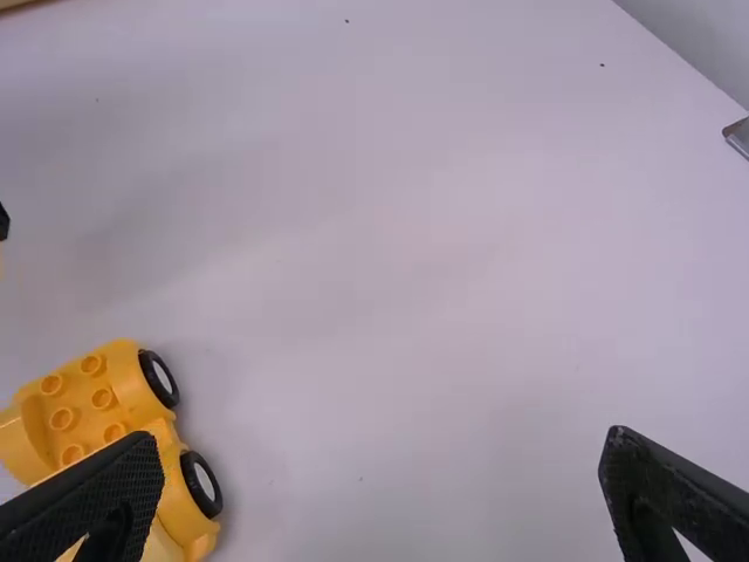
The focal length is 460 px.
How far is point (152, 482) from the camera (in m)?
0.092
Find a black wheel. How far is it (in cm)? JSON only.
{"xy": [201, 480], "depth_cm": 17.7}
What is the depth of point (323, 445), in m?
0.195
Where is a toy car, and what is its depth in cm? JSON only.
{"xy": [115, 391], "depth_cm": 17.6}
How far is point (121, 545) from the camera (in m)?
0.082
